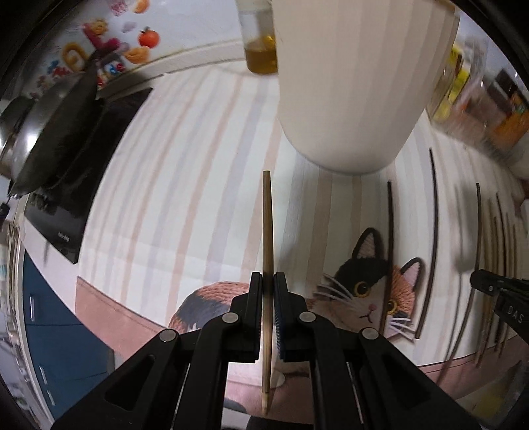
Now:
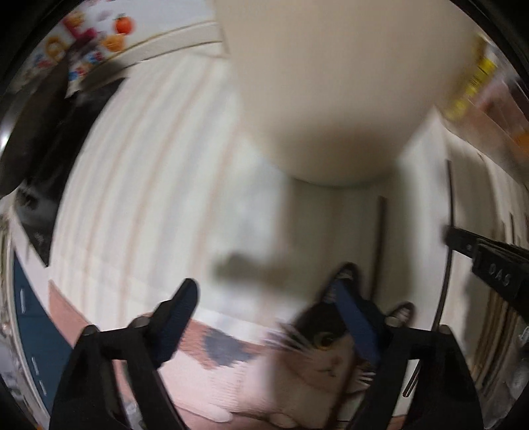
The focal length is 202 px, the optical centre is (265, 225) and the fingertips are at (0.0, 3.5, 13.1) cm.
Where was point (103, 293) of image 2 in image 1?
[152, 278]
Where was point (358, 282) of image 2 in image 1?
[379, 243]
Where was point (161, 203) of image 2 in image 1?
[214, 192]
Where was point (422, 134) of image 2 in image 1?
[413, 132]
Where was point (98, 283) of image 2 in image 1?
[146, 269]
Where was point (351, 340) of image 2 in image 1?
[383, 286]
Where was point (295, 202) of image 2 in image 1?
[327, 186]
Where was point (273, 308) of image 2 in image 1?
[319, 265]
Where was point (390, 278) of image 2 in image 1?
[401, 239]
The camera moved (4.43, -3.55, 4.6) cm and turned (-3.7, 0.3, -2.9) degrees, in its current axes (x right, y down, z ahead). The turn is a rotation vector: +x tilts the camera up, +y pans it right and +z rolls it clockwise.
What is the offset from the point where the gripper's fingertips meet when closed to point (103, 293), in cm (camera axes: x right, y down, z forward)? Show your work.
In image 1: (152, 278)
Lens distortion: too large to triangulate
Depth ≈ 16.2 cm
Right of the camera ≈ -18.0 cm
Down from the camera ≈ 7.6 cm
From the fingertips = (right, down, depth) - fingertips = (-18.0, 7.6, 16.2) - (0.0, 3.5, 13.1) = (-18.0, 4.1, 3.1) cm
Between the fingers? no
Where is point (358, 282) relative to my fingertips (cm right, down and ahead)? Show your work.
In image 1: (379, 243)
Lens distortion: too large to triangulate
Depth ≈ 15.0 cm
Right of the camera ≈ 7.7 cm
Down from the camera ≈ 4.7 cm
From the fingertips = (right, down, depth) - fingertips = (7.7, 4.7, 15.0) - (0.0, 3.5, 13.1) = (7.7, 1.2, 1.9) cm
Between the fingers? no
